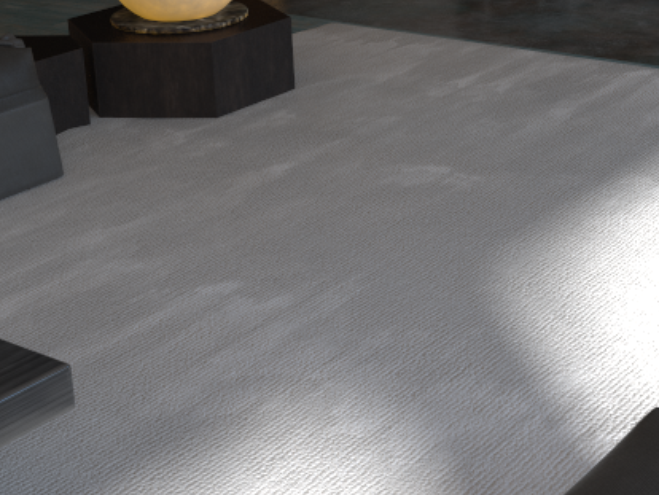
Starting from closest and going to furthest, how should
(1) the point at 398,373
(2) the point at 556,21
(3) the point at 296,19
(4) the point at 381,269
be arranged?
(1) the point at 398,373
(4) the point at 381,269
(3) the point at 296,19
(2) the point at 556,21

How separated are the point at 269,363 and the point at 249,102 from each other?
1.70 meters

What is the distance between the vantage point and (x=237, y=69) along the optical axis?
164 inches

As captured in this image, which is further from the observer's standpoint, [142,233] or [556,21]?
[556,21]

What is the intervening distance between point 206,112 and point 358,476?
2.05 meters

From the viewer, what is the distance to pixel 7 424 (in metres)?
1.94

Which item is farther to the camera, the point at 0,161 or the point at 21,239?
the point at 0,161

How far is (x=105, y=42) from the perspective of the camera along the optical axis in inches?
162

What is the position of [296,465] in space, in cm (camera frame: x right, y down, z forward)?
(-5, 35, 233)

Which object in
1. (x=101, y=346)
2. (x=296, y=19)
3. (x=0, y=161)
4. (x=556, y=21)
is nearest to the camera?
(x=101, y=346)

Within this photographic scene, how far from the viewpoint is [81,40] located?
426cm

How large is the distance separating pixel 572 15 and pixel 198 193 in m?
4.05

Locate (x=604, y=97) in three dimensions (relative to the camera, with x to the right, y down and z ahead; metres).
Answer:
(0.82, -0.45, 4.18)

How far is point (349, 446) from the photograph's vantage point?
238cm

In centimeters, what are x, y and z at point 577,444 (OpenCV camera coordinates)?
(41, 32, 234)

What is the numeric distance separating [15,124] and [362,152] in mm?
904

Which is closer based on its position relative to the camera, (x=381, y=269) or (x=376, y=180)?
(x=381, y=269)

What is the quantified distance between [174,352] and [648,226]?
1151mm

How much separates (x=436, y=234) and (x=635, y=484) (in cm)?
171

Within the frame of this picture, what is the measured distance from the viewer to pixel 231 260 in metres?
3.14

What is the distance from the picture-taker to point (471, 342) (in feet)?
8.87

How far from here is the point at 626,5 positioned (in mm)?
7283

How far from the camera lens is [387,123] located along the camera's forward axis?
4.01m
